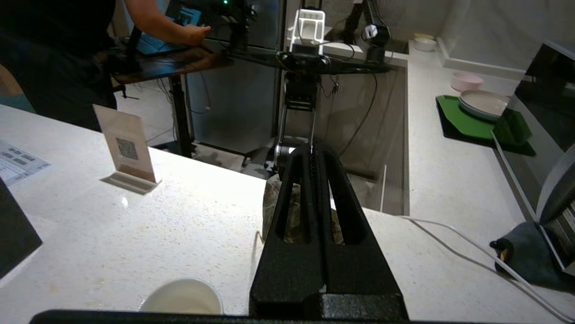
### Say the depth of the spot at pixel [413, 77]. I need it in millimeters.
1227

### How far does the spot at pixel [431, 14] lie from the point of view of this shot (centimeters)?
167.8

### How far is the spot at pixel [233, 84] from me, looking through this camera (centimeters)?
168.7

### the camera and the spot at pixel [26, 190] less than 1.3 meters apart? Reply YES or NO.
YES.

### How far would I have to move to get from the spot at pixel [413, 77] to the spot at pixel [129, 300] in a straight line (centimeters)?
125.0

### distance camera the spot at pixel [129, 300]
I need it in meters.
0.408

